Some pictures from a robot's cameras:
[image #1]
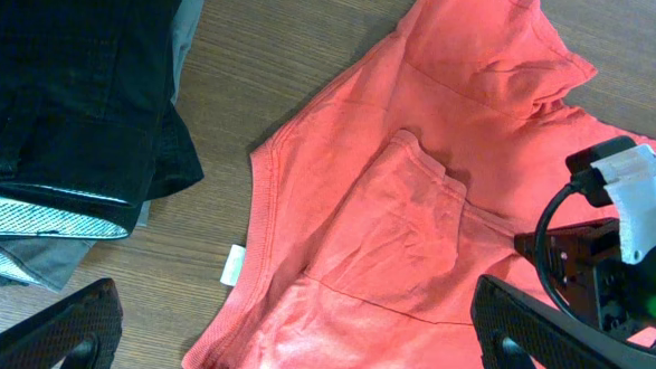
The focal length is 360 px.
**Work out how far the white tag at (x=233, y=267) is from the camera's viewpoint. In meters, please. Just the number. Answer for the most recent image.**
0.312

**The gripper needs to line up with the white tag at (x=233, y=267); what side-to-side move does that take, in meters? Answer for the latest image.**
left: 0.057

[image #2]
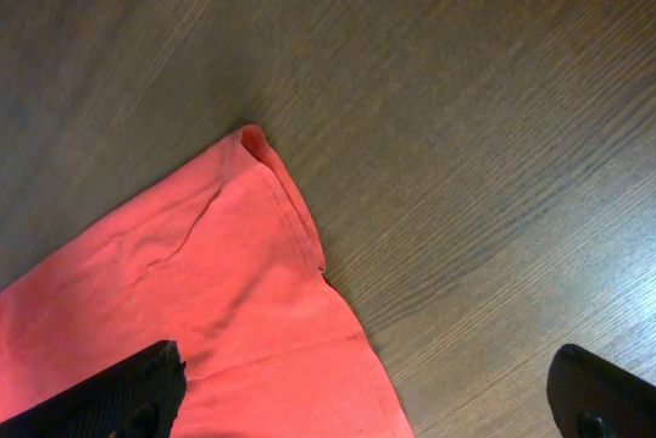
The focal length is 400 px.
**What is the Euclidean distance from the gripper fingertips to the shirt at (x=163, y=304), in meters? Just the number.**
0.302

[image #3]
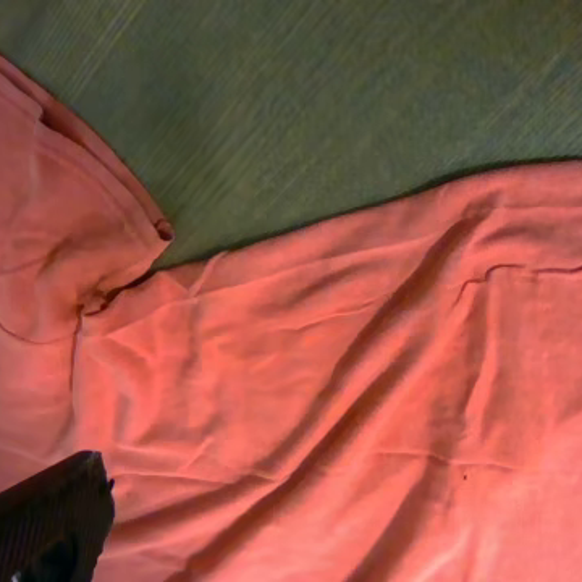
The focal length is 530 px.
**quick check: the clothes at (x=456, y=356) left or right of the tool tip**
right

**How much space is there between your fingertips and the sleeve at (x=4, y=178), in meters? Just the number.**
0.327

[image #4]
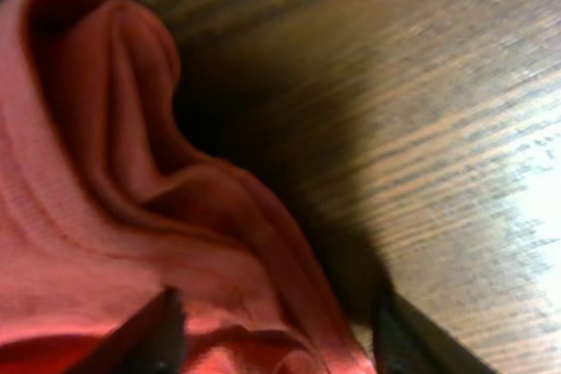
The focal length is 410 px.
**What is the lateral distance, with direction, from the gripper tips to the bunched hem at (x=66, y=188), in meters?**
left: 0.032

